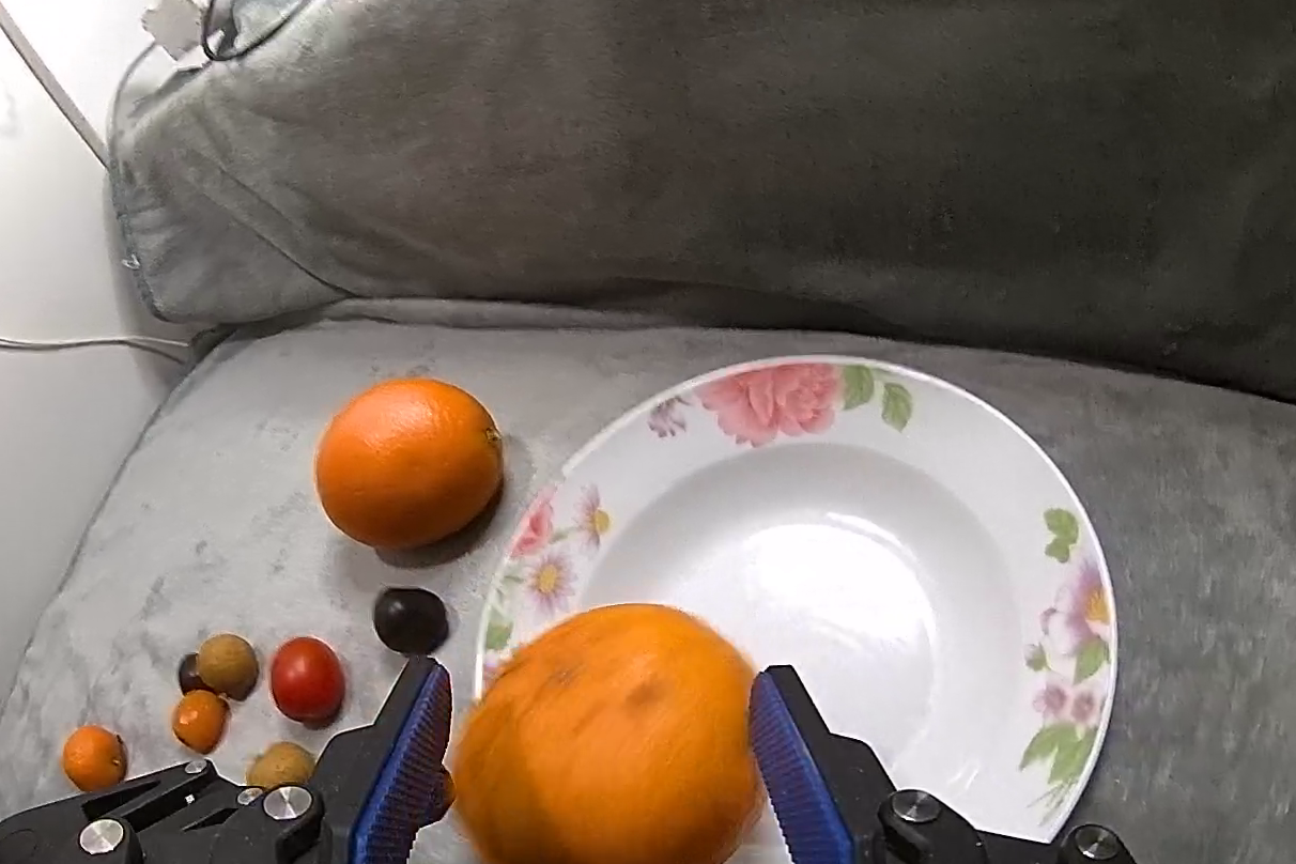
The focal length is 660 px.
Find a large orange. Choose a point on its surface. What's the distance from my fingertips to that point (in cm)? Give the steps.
Where the fingertips would meet: pixel (599, 689), depth ≈ 12.9 cm
Large orange: pixel (407, 463), depth ≈ 22.7 cm
Forward = object depth - fingertip depth = 22.7 - 12.9 = 9.8 cm
Right of the fingertips ≈ -6.7 cm
Down from the fingertips ≈ -5.2 cm
Straight-line distance = sqrt(forward^2 + right^2 + down^2) = sqrt(9.8^2 + (-6.7)^2 + (-5.2)^2) = 13.0 cm
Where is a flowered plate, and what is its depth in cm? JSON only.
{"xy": [870, 530], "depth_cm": 19.4}
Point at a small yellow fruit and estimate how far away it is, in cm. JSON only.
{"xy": [224, 656], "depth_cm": 25.0}
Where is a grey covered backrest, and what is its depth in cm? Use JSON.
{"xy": [1073, 96], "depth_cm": 12.9}
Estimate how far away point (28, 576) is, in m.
0.370
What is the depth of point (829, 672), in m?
0.177
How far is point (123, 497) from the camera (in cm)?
40.8
